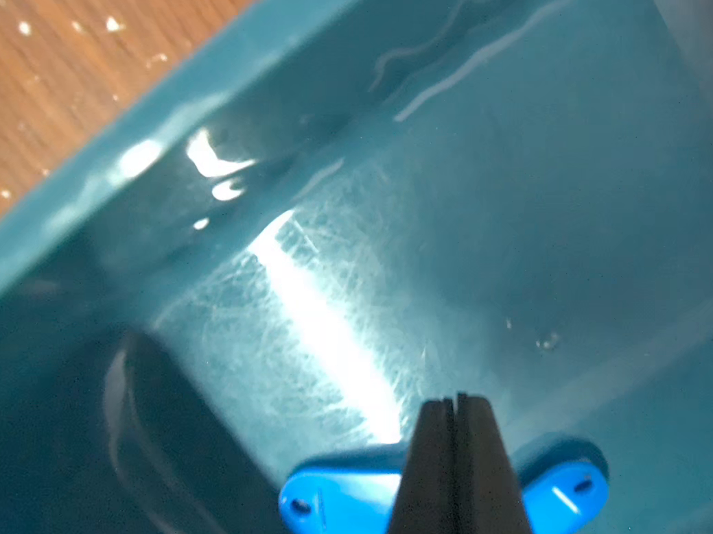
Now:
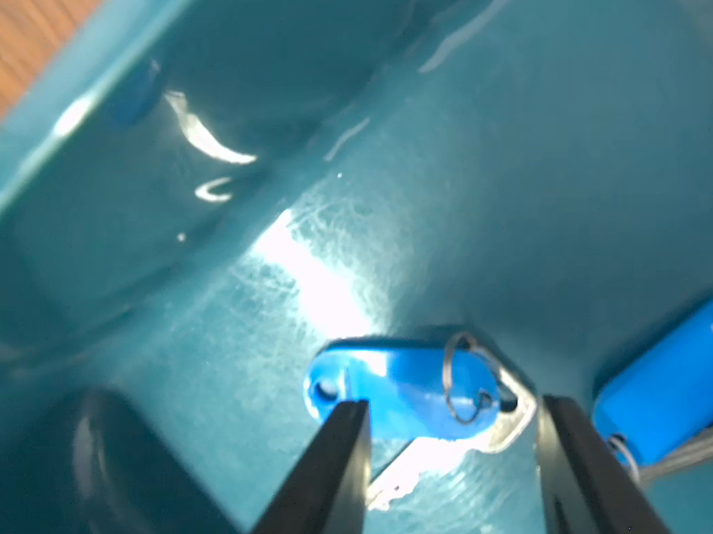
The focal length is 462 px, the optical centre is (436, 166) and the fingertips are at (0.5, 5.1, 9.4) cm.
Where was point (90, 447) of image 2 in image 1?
[123, 384]
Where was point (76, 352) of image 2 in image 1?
[120, 291]
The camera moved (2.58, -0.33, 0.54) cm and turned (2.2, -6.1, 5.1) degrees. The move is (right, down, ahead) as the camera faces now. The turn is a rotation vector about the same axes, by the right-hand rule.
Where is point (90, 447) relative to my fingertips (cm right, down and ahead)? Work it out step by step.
Match in image 1: (123, 384)
Lens distortion: small
With the camera's turn undone = (123, 384) rotated by (-2.2, 6.1, -5.1) degrees = (205, 416)
Disparity in x = 205 − 90 = 115 px
Pixels from centre = 205 − 436 = -231 px
Depth = (focal length × move right − pixels from centre × move ahead) ÷ disparity = (462 × 2.58 − (-231) × 0.54) ÷ 115 = (1191.96 − (-124.74)) ÷ 115 = 1316.7 ÷ 115 = 11.4 cm
Right of the camera ≈ -8.6 cm
Down from the camera ≈ 6.5 cm
From the fingertips = (right, down, depth) − fingertips = (-8.6, 6.5, 11.4) − (0.5, 5.1, 9.4) = (-9.1, 1.4, 2.0) cm
Between the fingers? no
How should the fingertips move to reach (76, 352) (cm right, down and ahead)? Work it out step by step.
Match in image 1: (120, 291)
Lens distortion: small
With the camera's turn undone = (120, 291) rotated by (-2.2, 6.1, -5.1) degrees = (196, 326)
Disparity in x = 196 − 76 = 120 px
Pixels from centre = 196 − 436 = -240 px
Depth = (focal length × move right − pixels from centre × move ahead) ÷ disparity = (462 × 2.58 − (-240) × 0.54) ÷ 120 = (1191.96 − (-129.6)) ÷ 120 = 1321.56 ÷ 120 = 11.0 cm
Right of the camera ≈ -8.6 cm
Down from the camera ≈ 4.2 cm
From the fingertips = (right, down, depth) − fingertips = (-8.6, 4.2, 11.0) − (0.5, 5.1, 9.4) = (-9.1, -0.9, 1.6) cm
Between the fingers? no
